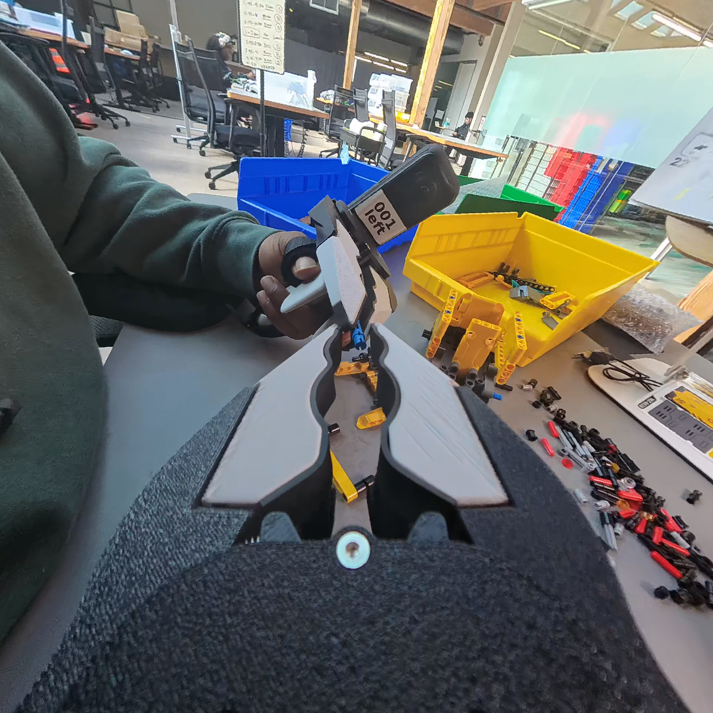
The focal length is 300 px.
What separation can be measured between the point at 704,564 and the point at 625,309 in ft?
1.265

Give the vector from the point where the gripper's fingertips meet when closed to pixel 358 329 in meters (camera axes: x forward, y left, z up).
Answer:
(-0.007, -0.001, -0.001)

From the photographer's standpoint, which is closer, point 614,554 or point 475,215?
point 614,554

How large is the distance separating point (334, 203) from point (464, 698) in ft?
0.839

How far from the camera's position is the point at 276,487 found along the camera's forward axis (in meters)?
0.065

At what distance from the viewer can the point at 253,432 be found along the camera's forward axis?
79 mm

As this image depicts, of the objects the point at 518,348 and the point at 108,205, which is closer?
the point at 518,348

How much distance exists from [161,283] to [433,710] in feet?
1.153

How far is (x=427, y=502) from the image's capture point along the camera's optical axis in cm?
6.6

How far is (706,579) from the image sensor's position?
19.8cm

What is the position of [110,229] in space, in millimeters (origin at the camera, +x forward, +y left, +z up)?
(275, 227, 117)

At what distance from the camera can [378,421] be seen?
0.245 m

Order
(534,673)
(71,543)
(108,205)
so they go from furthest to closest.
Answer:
(108,205) → (71,543) → (534,673)

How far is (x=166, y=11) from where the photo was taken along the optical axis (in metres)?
4.615

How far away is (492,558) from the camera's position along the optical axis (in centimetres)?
5.1

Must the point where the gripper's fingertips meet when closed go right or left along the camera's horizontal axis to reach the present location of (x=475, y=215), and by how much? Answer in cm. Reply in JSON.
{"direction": "right", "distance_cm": 17.6}

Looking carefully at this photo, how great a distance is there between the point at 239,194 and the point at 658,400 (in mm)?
605

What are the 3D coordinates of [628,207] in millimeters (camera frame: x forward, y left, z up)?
(4810, -4368, 2392)

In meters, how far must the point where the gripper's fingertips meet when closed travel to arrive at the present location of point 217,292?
0.222

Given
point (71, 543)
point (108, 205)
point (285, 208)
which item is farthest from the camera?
point (285, 208)

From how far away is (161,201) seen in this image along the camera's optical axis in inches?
11.11

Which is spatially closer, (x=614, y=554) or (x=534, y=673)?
(x=534, y=673)

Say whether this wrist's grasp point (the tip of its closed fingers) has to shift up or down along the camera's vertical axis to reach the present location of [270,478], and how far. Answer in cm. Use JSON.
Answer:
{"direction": "down", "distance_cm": 4.2}

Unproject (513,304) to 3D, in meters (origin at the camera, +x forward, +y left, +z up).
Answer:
(0.463, -0.244, 0.080)

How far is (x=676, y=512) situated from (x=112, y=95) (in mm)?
6990

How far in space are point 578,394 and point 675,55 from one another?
510.7 centimetres

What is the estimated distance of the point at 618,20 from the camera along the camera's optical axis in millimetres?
3568
